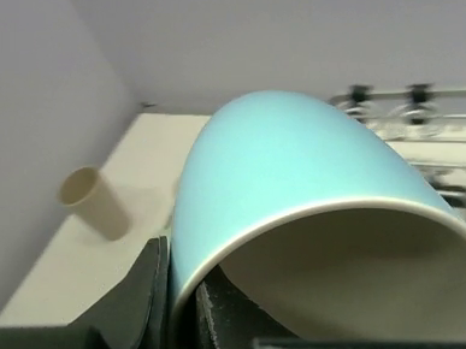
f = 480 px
**With view-space z negative in front of the camera, would the light blue cup @ column 381, row 240 or the beige cup @ column 86, row 191 have a z of smaller magnitude? Answer the beige cup @ column 86, row 191 or the light blue cup @ column 381, row 240.**
The light blue cup

**If someone who confuses left with right were asked to point at the object on the right here, which would they point at, the light blue cup @ column 381, row 240 or the beige cup @ column 86, row 191?**
The beige cup

**If a text caption were centered exactly between the beige cup @ column 86, row 191 and the light blue cup @ column 381, row 240, on which side of the caption would the light blue cup @ column 381, row 240 be: left or right?**
Right

